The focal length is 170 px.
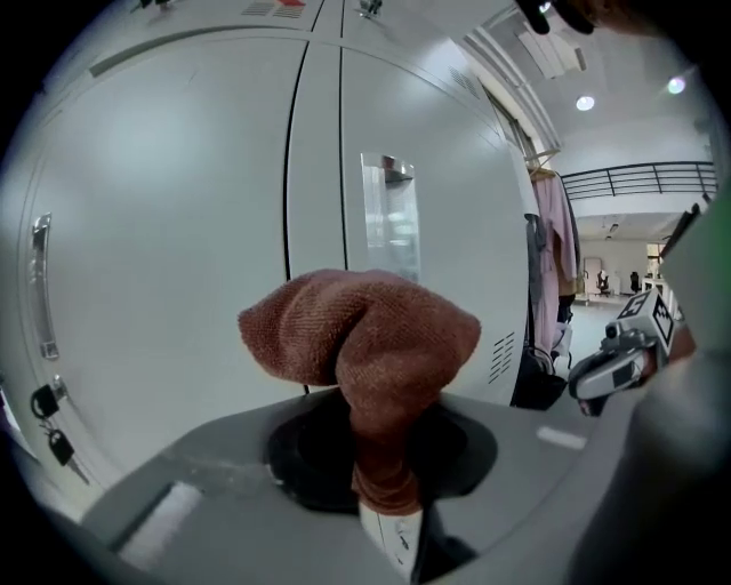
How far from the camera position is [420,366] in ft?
0.194

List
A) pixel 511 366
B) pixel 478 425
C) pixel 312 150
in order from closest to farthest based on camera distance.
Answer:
pixel 478 425, pixel 312 150, pixel 511 366

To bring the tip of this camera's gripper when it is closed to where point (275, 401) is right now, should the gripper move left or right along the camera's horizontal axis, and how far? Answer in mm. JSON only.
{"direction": "left", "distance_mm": 59}

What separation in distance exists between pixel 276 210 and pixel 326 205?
25 millimetres

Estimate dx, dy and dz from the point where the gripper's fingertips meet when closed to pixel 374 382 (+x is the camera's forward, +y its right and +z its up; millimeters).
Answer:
(-52, -6, 22)

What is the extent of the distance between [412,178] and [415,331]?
10.3 cm

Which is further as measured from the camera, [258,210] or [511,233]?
[511,233]

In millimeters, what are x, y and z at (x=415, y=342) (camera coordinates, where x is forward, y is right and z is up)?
(61, 17, -17)

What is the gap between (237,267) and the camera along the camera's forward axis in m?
0.066

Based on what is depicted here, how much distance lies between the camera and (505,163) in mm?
174

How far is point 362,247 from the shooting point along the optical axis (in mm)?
92

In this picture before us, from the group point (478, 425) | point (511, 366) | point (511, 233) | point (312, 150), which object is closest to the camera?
point (478, 425)

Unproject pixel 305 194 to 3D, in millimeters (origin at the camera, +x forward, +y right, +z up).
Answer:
(76, -32, 50)

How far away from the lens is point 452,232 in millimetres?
123

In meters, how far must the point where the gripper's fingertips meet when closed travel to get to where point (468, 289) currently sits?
0.101

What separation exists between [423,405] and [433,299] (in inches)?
1.69

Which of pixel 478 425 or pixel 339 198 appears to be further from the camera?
pixel 339 198

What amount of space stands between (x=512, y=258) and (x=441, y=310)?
0.194 m

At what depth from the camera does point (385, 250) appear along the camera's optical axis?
9.8 cm

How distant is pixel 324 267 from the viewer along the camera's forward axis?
0.084 meters

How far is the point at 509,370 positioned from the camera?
0.689ft

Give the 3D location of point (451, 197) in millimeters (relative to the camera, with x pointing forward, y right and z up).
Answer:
(121, 66, 80)

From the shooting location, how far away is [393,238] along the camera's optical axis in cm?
9.9

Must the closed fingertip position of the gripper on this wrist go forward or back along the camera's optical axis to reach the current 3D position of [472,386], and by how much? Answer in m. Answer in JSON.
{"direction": "forward", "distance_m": 0.049}

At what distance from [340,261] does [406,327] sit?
0.158ft

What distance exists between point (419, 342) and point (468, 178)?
0.164 metres

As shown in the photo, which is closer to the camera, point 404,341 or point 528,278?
point 404,341
